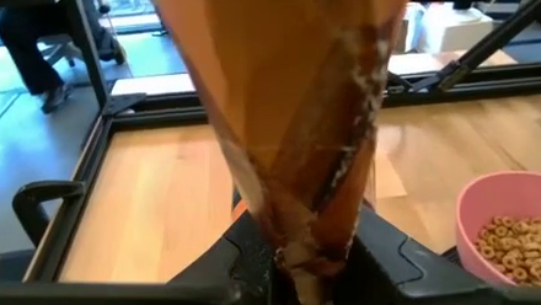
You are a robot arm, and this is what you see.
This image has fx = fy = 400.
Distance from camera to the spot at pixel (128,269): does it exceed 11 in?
yep

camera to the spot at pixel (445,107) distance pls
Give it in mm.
609 mm

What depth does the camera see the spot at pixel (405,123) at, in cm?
58.1 cm

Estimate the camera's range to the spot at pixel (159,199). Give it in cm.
47.8 cm

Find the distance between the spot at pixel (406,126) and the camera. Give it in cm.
57.6 cm

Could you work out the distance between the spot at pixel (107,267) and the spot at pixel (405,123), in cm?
43.2 cm

